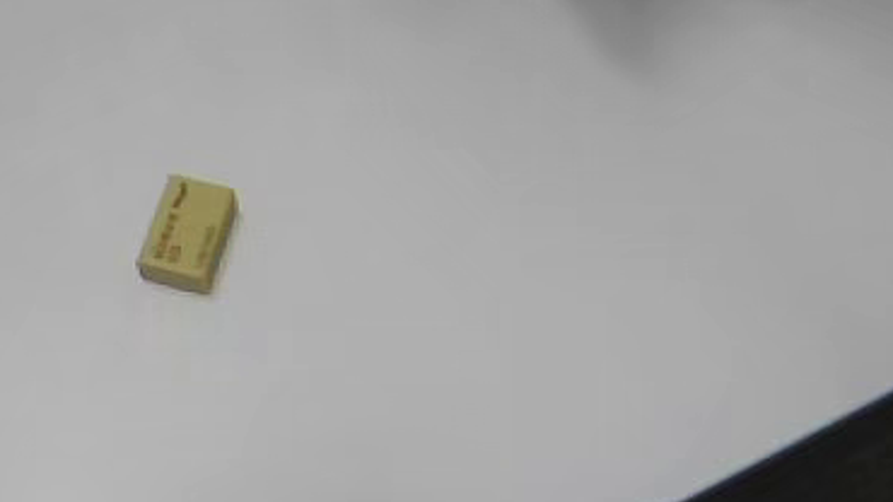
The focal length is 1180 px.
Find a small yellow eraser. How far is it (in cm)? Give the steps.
Location: (187, 240)
Edge pixels: (172, 285), (204, 184)
Apparent size = sqrt((204 - 172)^2 + (285 - 184)^2) = 106 px
Actual size: about 3.3 cm
Distance from the camera = focal length * actual size / apparent size = 1180 * 3.3 / 106 = 36.7 cm
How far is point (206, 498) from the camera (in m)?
0.331
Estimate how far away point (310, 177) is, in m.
0.374
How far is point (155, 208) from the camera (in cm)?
36.8
